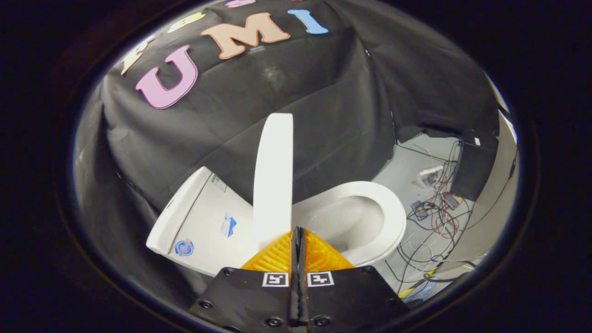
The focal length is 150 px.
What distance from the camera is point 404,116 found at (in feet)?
3.115

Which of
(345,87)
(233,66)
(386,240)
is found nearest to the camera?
(386,240)

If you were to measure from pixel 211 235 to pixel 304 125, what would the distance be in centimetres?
62.9

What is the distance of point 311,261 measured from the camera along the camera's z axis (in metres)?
0.082

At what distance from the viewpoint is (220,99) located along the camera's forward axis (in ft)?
1.686

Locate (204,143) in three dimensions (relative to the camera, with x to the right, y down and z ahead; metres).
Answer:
(-0.387, -0.117, 0.554)

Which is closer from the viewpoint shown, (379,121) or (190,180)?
(190,180)

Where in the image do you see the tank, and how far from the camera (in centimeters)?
(203, 217), 31.7 centimeters

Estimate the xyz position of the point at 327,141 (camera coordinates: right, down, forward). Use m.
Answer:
(0.164, -0.149, 0.770)

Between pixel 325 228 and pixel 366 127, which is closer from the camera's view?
pixel 325 228

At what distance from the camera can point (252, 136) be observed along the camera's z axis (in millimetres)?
631

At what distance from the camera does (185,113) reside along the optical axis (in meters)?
0.471

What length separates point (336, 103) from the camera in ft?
2.391

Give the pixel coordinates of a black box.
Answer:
(473,171)

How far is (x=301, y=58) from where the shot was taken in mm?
551

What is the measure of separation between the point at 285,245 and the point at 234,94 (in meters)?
0.641

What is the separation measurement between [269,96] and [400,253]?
98.8cm

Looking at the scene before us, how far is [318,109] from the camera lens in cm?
70.4

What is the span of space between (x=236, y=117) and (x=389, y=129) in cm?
96.7
